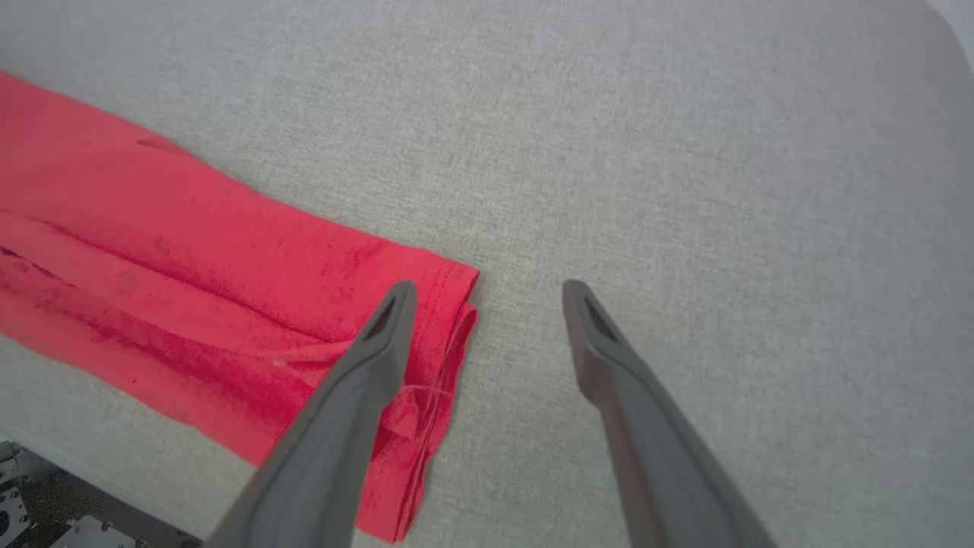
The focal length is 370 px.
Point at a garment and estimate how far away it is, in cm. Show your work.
Location: (191, 290)
Opposite edges: (158, 410), (251, 190)
Size in the image = sqrt((251 - 158)^2 + (410 - 190)^2) = 239 px
Physical size ≈ 11.8 cm
Distance from the camera = focal length * physical size / size in the image = 370 * 11.8 / 239 = 18.3 cm
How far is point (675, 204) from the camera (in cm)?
19.5
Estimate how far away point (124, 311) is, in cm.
18.5
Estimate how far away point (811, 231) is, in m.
0.189
